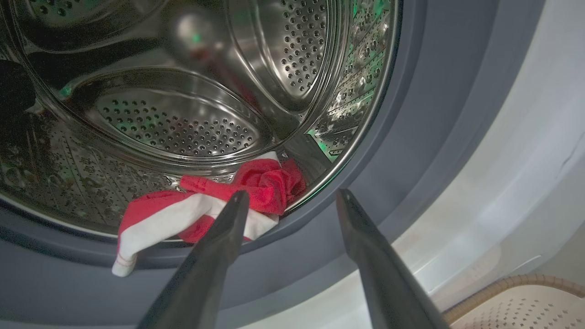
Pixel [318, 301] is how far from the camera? 17.0 cm
